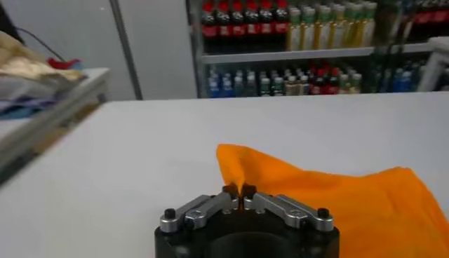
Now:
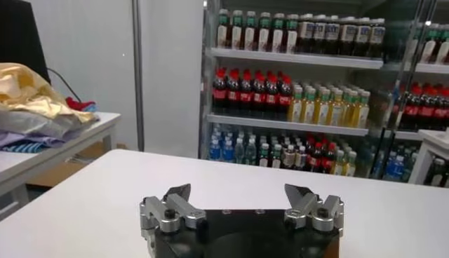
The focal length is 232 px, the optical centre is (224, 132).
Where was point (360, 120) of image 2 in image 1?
[364, 38]
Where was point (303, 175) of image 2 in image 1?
[307, 100]
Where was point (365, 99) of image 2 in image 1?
[370, 13]
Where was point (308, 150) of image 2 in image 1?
[310, 79]
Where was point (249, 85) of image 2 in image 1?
[241, 15]
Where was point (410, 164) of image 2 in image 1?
[418, 78]
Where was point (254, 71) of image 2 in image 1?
[244, 0]
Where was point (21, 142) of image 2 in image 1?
[10, 109]
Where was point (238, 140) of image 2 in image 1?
[237, 79]
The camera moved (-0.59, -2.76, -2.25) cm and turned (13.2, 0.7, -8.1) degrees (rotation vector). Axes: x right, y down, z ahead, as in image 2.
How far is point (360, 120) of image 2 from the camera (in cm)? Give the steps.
Same point in image 1: (364, 38)
Lens distortion: small
Without the rotation = (364, 38) rotated by (-13.2, -0.7, 8.1) degrees = (360, 115)
Shift in y = 115 - 120 = -5 px, too small to triangulate
Estimated depth: about 124.8 cm
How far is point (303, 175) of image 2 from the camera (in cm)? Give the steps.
Same point in image 1: (307, 100)
Lens distortion: small
Without the rotation = (307, 100) rotated by (-13.2, -0.7, 8.1) degrees = (304, 165)
Shift in y = 165 - 175 = -10 px
Pixels from centre = 165 - 132 = 33 px
Depth = (focal length * move down - pixels from centre * move ahead) / shift = (232 * (-2.76) - 33 * (-2.25)) / (-10) = (-640.32 - (-74.25)) / (-10) = -566.07 / (-10) = 56.6 cm
